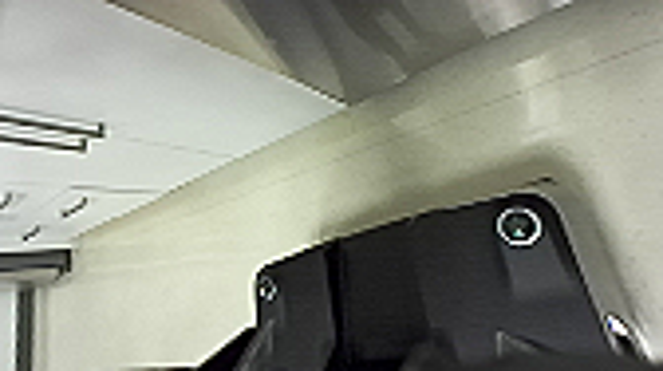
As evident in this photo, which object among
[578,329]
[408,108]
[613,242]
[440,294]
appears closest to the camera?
[578,329]

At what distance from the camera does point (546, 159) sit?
74.5 centimetres

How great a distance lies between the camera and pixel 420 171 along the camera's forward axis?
2.945 ft

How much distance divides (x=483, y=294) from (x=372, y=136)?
0.56m

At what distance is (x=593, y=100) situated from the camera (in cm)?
70.8

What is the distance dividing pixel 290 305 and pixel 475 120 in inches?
23.39

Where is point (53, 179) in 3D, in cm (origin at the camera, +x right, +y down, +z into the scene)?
(-88.9, -1.8, 114.1)

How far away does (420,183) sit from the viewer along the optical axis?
35.24 inches

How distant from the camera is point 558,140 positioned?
2.416ft

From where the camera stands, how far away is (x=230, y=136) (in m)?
1.00

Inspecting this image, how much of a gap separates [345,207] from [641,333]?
673mm

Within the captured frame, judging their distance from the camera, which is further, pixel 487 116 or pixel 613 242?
pixel 487 116

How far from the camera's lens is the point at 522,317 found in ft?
1.62

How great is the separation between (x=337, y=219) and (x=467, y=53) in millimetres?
549

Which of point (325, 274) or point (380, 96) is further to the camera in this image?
point (380, 96)

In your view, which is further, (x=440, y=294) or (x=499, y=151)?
(x=499, y=151)

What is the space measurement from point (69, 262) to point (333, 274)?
7.687ft

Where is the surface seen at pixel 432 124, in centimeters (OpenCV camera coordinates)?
(25.3, -15.2, 89.0)

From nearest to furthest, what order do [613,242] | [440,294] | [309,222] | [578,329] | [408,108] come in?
[578,329]
[440,294]
[613,242]
[408,108]
[309,222]

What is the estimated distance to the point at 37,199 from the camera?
131.4 cm

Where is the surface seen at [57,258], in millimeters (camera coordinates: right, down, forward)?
(-1756, 473, 2286)

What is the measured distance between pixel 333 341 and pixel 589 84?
71.8 cm

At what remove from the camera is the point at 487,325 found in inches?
20.44
